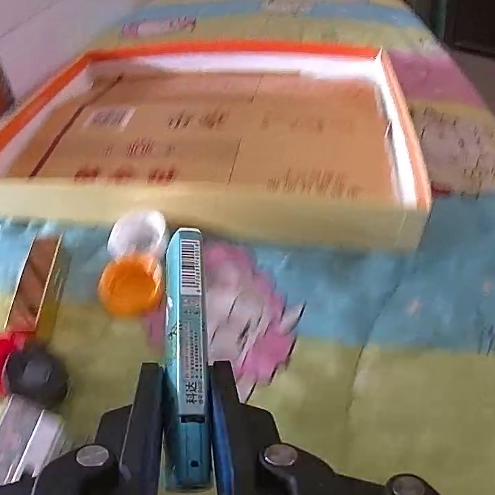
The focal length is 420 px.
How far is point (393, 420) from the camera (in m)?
0.15
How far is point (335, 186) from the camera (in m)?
0.24
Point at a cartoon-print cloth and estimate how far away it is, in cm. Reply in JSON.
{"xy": [449, 363], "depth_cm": 15.6}
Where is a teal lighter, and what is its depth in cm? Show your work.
Pixel: (186, 333)
Endpoints: (165, 359), (207, 358)
Apparent size = sqrt((207 - 165)^2 + (359 - 358)^2) = 42 px
True size: about 1.3 cm
Depth = focal length * true size / apparent size = 420 * 1.3 / 42 = 13.0 cm
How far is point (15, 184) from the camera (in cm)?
23.9
